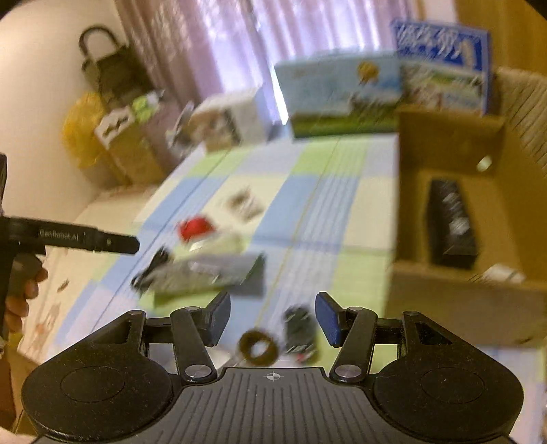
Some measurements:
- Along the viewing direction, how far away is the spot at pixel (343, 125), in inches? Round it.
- The spot at pixel (343, 125) sits about 21 in away.
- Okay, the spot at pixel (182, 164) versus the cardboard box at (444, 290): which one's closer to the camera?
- That's the cardboard box at (444, 290).
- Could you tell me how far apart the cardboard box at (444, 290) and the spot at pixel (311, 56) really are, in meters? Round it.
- Straight line: 0.54 m.
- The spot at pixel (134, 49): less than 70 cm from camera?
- No
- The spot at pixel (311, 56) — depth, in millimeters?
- The spot at pixel (311, 56) sits about 459 mm away.
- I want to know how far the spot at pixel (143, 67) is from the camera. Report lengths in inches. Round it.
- About 58 in from the camera.
